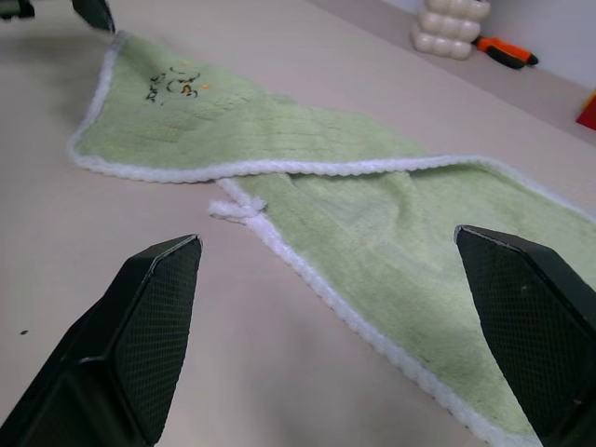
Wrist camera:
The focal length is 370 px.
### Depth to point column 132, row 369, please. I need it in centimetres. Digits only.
6.2

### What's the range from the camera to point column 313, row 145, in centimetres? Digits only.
29.6

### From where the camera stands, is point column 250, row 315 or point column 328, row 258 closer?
point column 250, row 315

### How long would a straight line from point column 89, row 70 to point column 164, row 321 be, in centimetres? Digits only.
36.6

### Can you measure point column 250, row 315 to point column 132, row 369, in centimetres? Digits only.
13.3

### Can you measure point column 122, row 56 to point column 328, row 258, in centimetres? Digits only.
29.5

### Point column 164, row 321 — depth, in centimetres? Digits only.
7.4

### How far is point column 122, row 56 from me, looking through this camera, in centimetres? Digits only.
35.7

